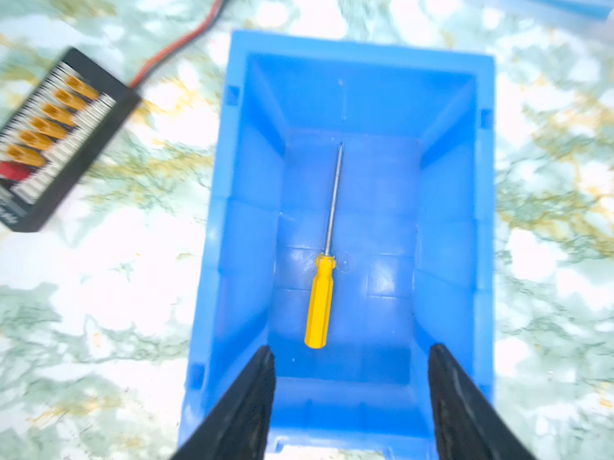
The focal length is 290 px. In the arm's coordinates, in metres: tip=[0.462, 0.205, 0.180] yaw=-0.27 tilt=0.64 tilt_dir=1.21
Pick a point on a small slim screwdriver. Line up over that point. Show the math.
Small slim screwdriver: at (323, 284)
Where the gripper would land: (323, 299)
Offset right in the picture ≈ 0.000 m
Offset up in the picture ≈ 0.011 m
Picture right, in the arm's axes = (cos(yaw), sin(yaw)) = (cos(-0.27), sin(-0.27)) = (0.964, -0.267)
Picture up, in the arm's axes = (-sin(yaw), cos(yaw)) = (0.267, 0.964)
Move = offset right * picture right + offset up * picture up = 0.000 * (0.964, -0.267) + 0.011 * (0.267, 0.964) = (0.003, 0.011) m
Target = tip + move = (0.462, 0.205) + (0.003, 0.011) = (0.465, 0.216) m
Length of the move = sqrt(0.003^2 + 0.011^2) = 0.011 m
Already lined up (within 0.02 m)? 0.011 < 0.02, so yes
